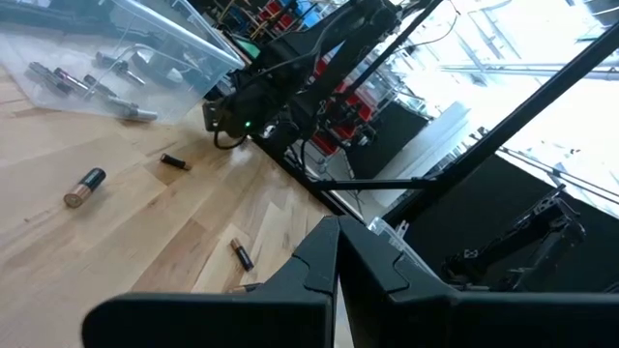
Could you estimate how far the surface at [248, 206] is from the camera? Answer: Approx. 0.51 m.
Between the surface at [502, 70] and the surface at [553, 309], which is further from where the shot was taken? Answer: The surface at [502, 70].
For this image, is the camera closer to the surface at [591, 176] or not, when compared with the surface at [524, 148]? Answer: Yes.
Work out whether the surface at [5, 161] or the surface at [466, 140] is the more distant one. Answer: The surface at [466, 140].
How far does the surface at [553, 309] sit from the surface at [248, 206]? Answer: Approx. 0.49 m.
